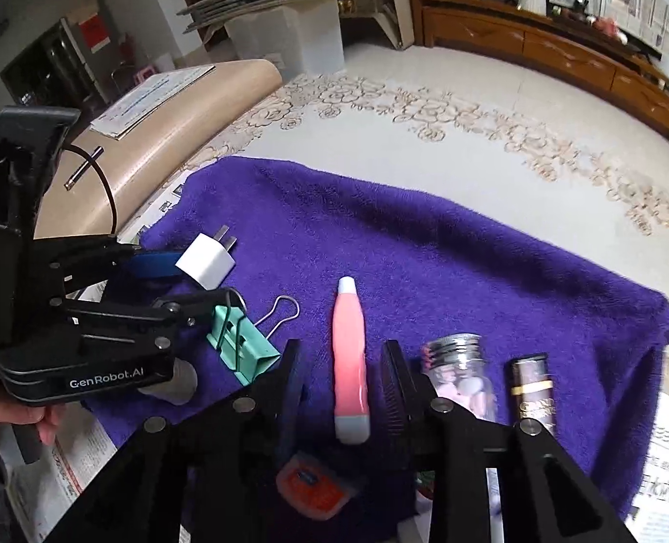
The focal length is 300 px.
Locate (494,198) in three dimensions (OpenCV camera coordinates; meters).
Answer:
(0.120, -0.055, 0.196)

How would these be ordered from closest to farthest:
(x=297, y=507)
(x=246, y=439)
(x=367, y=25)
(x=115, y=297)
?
(x=246, y=439) < (x=297, y=507) < (x=115, y=297) < (x=367, y=25)

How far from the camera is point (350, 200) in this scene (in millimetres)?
179

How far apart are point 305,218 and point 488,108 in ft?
0.80

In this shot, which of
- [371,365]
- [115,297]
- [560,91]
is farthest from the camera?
[560,91]

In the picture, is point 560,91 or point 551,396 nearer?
point 551,396

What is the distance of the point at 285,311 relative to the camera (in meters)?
0.17

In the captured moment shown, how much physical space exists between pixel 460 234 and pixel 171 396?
18.6 centimetres

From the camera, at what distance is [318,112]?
0.30 m

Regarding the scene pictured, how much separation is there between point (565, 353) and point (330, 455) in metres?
0.14

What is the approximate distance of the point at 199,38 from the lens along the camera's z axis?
7.808 feet

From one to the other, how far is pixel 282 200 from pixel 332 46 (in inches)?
57.16

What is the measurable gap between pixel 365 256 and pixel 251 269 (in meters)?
0.08

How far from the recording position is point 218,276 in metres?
0.18

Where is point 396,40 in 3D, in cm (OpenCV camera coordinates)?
(36.3, -139.7, 137.7)

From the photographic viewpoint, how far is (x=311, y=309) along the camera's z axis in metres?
0.17

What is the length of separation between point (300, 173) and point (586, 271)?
18.4 centimetres

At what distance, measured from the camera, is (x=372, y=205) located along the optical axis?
173 millimetres

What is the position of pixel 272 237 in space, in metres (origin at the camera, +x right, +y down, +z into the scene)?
(-0.043, -0.024, 0.202)

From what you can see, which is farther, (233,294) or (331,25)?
(331,25)

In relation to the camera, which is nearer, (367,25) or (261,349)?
(261,349)

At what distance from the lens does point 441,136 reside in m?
0.24

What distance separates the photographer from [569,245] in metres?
0.16
